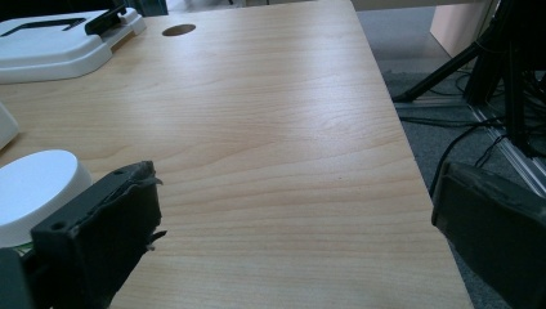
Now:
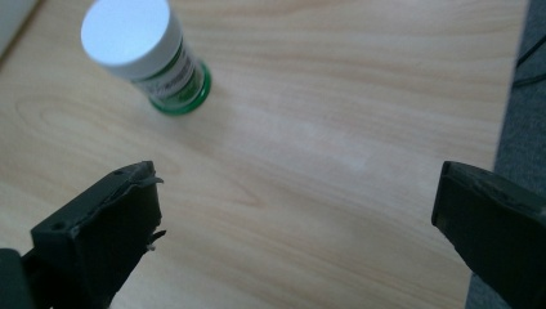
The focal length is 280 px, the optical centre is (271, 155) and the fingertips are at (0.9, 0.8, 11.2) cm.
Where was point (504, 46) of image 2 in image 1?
[402, 151]
